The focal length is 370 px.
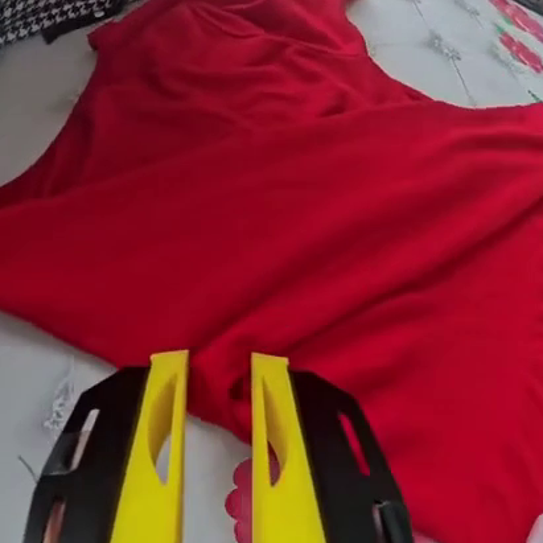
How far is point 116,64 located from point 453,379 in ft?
1.181

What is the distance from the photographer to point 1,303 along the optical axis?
18.5cm

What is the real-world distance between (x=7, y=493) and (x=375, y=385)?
0.246 meters

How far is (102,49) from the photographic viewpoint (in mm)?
288

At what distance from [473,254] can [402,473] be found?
0.572 feet

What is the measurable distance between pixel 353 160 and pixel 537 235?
18.4 centimetres

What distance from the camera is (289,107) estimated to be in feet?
0.941

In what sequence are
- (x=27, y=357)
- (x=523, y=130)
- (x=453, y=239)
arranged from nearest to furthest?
(x=27, y=357) → (x=453, y=239) → (x=523, y=130)

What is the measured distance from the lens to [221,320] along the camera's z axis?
0.209 metres

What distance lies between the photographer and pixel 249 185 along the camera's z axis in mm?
250

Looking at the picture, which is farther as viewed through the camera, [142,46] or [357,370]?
[142,46]

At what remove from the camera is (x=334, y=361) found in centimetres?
21.9

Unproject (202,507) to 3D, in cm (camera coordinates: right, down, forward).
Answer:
(-3.8, 13.7, 18.4)

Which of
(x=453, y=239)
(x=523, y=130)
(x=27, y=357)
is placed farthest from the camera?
(x=523, y=130)

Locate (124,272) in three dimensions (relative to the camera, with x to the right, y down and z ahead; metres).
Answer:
(-0.086, -0.002, 0.209)

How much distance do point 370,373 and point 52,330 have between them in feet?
0.641

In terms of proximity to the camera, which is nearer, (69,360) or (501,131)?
(69,360)

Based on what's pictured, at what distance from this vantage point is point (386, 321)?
23.7cm

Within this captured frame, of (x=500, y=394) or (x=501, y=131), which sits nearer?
(x=500, y=394)

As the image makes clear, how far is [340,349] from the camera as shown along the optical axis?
224 millimetres

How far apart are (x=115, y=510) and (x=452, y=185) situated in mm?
315

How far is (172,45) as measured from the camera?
295mm

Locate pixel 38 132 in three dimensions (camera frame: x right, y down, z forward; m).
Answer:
(-0.182, -0.123, 0.261)
